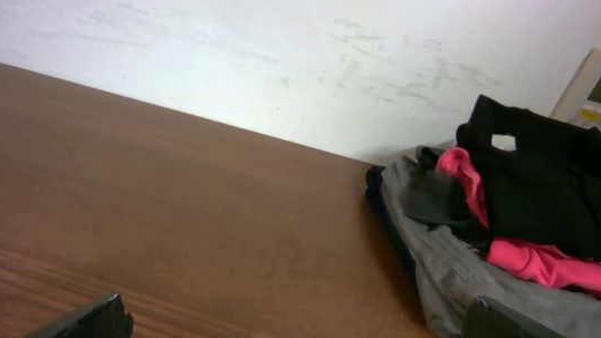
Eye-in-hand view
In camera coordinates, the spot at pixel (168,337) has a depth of 0.258m.
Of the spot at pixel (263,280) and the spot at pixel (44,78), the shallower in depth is the spot at pixel (263,280).
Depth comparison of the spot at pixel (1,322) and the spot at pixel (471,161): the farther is the spot at pixel (471,161).
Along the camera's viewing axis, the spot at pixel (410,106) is 0.581m out.
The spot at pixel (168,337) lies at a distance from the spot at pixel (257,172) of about 0.279m.
